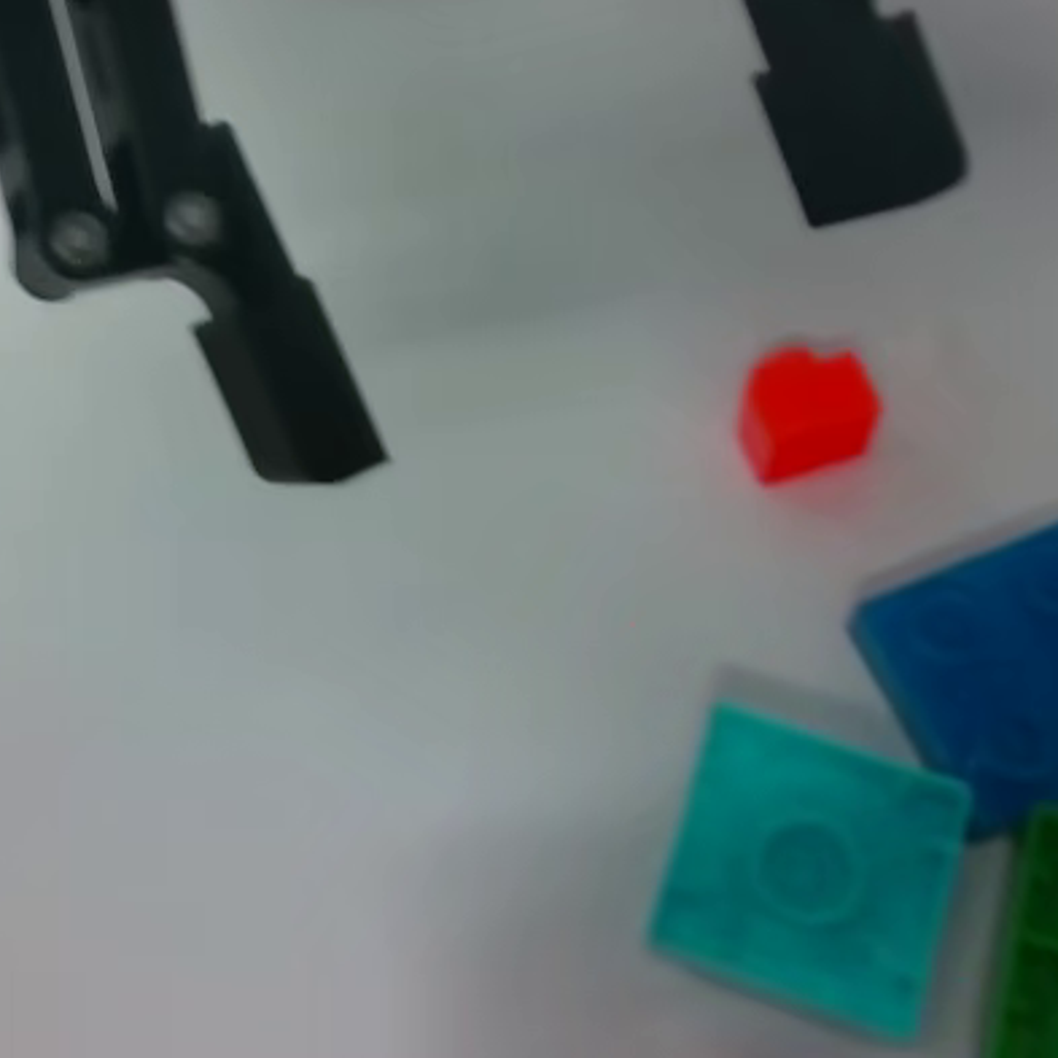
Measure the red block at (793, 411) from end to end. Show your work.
Real span ≈ 1.8 cm
Edges: (741, 428), (874, 387)
Span in pixels = √((874 - 741)² + (428 - 387)²) = 139 px
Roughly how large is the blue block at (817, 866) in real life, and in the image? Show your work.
Real span ≈ 3.1 cm
Edges: (773, 996), (856, 752)
Span in pixels = √((856 - 773)² + (996 - 752)²) = 258 px
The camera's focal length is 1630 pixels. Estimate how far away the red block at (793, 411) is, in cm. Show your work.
Depth = focal length · real span / span in pixels = 1630 · 1.8 / 139 = 21.1 cm
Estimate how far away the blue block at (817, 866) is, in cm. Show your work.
Depth = focal length · real span / span in pixels = 1630 · 3.1 / 258 = 19.6 cm
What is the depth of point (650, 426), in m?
0.237
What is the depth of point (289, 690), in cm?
22.8
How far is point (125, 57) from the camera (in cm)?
14.4
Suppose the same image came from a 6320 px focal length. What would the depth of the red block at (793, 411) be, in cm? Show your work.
Depth = focal length · real span / span in pixels = 6320 · 1.8 / 139 = 81.8 cm
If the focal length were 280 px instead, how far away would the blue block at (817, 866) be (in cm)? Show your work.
Depth = focal length · real span / span in pixels = 280 · 3.1 / 258 = 3.4 cm
